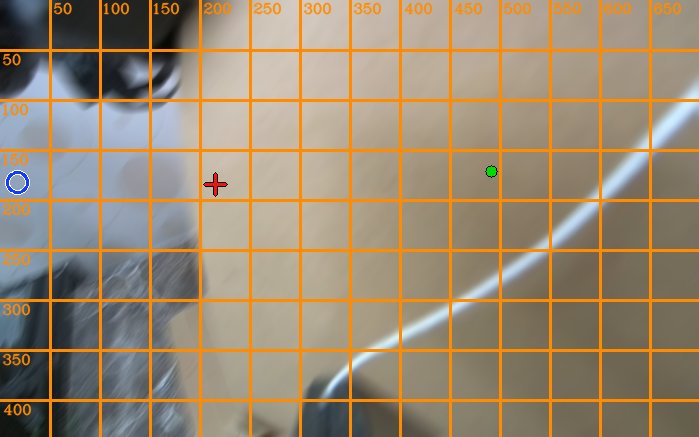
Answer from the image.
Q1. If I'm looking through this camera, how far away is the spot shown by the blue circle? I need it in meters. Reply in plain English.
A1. The spot shown by the blue circle sits about 0.470 metres away.

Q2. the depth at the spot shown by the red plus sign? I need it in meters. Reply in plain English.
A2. 0.069 metres or so.

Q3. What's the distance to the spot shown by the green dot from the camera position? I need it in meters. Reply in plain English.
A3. About 0.053 metres.

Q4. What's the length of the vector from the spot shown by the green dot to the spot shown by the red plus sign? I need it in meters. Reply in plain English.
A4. Somewhere around 0.054 metres.

